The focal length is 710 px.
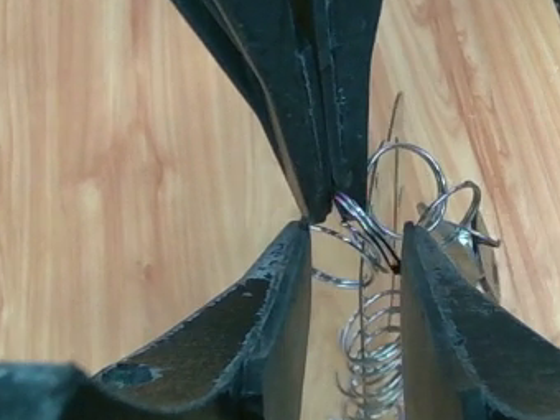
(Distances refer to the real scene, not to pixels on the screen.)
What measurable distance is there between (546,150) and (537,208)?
33mm

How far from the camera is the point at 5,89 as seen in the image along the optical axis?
492 mm

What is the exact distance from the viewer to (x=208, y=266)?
0.403m

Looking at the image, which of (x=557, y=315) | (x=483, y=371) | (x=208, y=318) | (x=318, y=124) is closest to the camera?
(x=483, y=371)

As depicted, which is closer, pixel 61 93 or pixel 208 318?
pixel 208 318

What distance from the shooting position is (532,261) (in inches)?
13.75

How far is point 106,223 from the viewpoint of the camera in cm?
43.3

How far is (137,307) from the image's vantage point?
40.9cm

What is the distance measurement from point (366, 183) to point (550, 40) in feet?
0.926

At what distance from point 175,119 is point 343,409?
20.0 centimetres

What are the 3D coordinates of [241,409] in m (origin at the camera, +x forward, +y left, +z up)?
(0.065, 0.003, -0.017)

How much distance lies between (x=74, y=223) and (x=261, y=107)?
301mm

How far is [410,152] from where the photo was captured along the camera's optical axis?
0.387 m

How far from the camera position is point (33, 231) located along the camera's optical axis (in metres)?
0.447

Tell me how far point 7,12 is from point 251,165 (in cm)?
23.1

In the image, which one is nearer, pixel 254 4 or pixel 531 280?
pixel 254 4

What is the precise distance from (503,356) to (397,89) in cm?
33.6

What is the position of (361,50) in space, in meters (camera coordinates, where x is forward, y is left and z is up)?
(0.133, -0.016, 0.030)

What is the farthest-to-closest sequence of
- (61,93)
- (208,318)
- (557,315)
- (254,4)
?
(61,93), (557,315), (254,4), (208,318)

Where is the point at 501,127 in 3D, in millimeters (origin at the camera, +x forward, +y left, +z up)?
(377, -121, 45)

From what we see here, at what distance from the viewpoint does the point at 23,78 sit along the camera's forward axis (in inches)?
19.33

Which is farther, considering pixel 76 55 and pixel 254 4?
pixel 76 55

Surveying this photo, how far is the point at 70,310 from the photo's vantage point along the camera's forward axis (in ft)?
1.382
